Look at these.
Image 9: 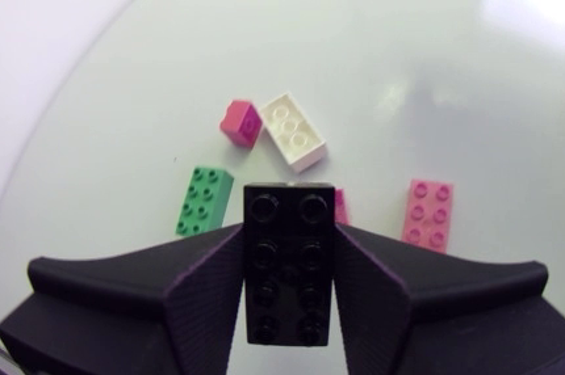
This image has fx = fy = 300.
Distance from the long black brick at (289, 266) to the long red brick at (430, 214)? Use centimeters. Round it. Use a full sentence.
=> The long black brick at (289, 266) lies at a distance from the long red brick at (430, 214) of about 12cm.
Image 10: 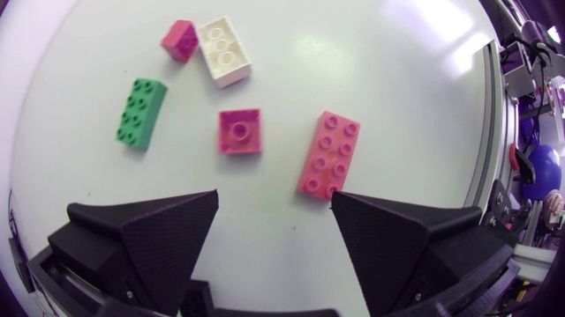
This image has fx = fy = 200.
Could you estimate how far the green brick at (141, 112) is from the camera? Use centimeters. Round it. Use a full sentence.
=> The z-distance from the camera to the green brick at (141, 112) is 15cm.
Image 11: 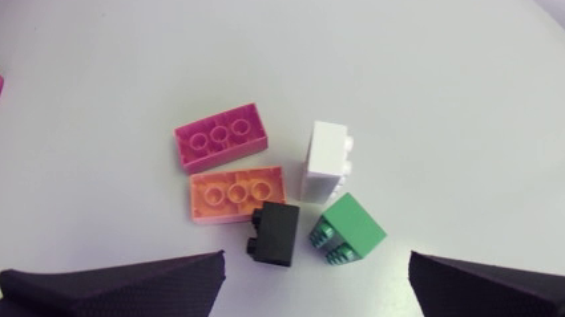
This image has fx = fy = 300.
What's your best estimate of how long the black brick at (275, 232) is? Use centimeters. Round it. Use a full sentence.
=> The maximum extent of the black brick at (275, 232) is roughly 3cm.
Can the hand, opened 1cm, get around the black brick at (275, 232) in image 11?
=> no
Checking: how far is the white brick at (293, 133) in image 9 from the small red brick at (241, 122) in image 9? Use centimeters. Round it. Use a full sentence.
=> The distance separating the white brick at (293, 133) in image 9 and the small red brick at (241, 122) in image 9 is roughly 4cm.
